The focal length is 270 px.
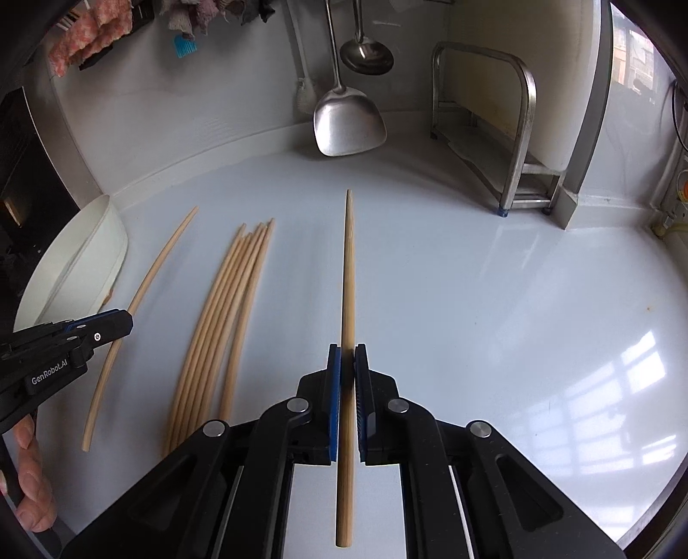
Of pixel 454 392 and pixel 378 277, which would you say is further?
pixel 378 277

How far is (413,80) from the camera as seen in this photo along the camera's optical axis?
304mm

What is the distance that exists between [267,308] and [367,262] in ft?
0.30

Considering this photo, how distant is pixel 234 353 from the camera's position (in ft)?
0.59

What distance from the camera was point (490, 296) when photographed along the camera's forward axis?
186 mm

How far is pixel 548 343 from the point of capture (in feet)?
0.51

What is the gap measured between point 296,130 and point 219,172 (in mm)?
146

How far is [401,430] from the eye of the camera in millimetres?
69

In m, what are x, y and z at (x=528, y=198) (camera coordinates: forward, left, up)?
(0.220, -0.197, 0.101)

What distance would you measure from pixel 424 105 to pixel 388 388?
1.433ft

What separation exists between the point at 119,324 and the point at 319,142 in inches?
12.15

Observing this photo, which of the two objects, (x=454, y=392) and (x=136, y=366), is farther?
(x=136, y=366)

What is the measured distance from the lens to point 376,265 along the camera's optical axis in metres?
0.22

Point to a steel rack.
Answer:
(511, 142)

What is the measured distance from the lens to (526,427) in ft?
0.41

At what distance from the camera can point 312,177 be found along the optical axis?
1.028ft

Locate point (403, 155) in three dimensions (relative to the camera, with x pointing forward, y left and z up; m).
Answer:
(0.326, -0.082, 0.191)

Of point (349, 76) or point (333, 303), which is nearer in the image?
point (333, 303)
